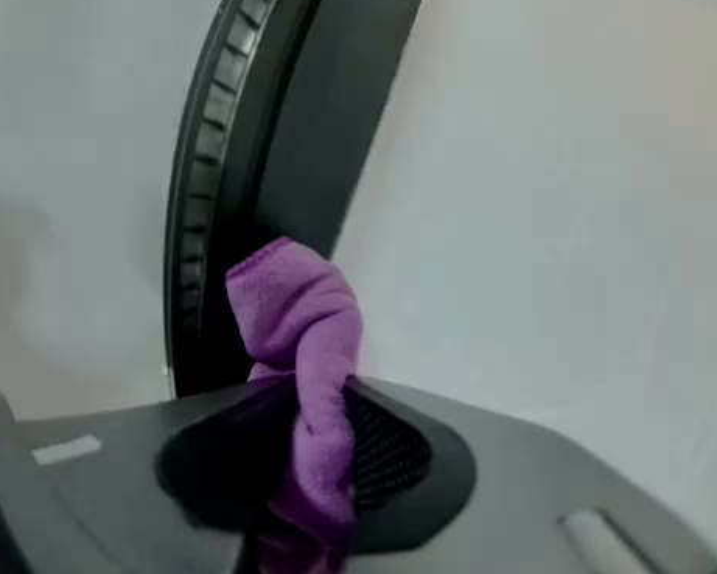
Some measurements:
Tell me the distance between point (291, 425) and the purple cloth seen at (305, 363). Answer: about 2.9 cm
Find the depth of the purple cloth seen at (305, 363). Answer: about 9.6 cm
In three-dimensional space, how far apart are point (486, 316) and point (318, 419)? Answer: about 8.0 cm
Camera-to-point (307, 380) range? Answer: about 9.3 cm
Is the gap between the camera and point (282, 336) smaller than 5 cm? Answer: no
Quick one: depth of point (355, 381)? Answer: about 9.6 cm
